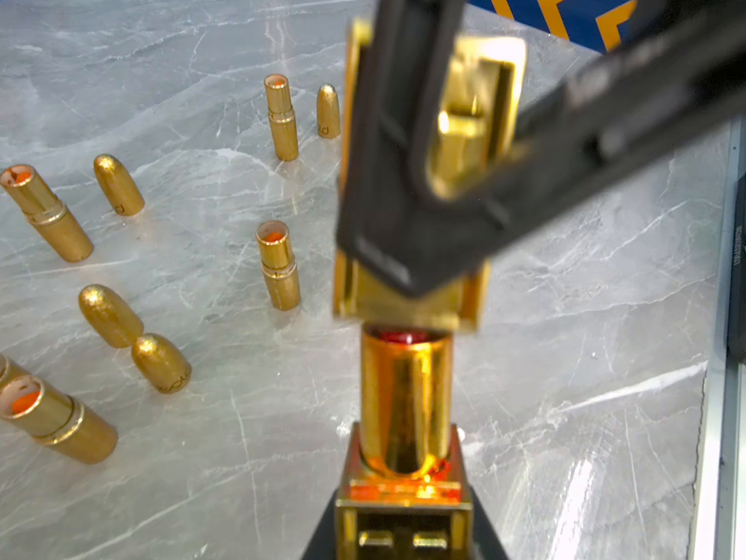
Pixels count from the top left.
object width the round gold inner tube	1.6 centimeters
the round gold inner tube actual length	2.5 centimeters
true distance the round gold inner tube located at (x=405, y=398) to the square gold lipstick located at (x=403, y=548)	2.5 centimeters
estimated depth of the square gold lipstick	7.0 centimeters
